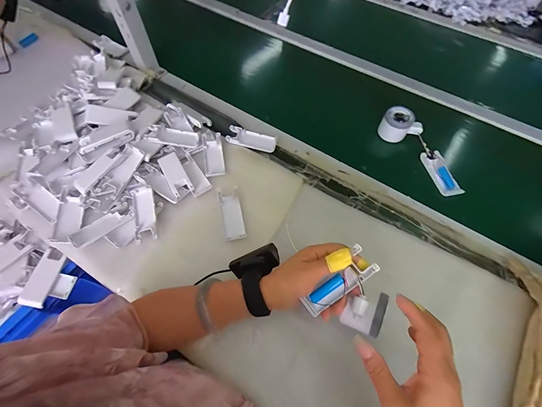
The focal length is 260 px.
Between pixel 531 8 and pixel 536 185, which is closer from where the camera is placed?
pixel 536 185

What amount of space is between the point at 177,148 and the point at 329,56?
0.471m

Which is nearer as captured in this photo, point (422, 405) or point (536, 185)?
point (422, 405)

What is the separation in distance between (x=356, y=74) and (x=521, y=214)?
545mm

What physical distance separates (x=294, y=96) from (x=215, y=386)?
67.8 centimetres

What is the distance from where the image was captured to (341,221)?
1.583 ft

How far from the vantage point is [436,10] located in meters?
0.841

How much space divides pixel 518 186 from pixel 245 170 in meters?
0.686

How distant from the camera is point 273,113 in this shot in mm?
738

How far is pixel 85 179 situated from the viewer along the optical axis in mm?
464

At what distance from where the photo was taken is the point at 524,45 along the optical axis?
2.550 feet

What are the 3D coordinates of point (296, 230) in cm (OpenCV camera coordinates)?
(4.6, 5.0, 47.1)

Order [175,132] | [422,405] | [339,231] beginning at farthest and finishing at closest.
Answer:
[175,132] > [339,231] > [422,405]

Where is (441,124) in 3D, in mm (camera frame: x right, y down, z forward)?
(478, -222, 747)

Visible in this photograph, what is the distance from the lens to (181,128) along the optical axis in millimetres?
561

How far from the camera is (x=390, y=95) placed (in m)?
0.755

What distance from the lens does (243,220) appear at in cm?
45.2

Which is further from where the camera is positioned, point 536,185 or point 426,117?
point 426,117

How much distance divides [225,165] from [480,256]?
0.480m

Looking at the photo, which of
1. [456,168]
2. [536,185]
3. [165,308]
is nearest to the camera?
[165,308]

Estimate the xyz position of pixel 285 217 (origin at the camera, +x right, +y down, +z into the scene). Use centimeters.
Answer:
(2.6, 2.5, 47.2)

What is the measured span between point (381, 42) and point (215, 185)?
107.2 centimetres

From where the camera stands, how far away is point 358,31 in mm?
1126
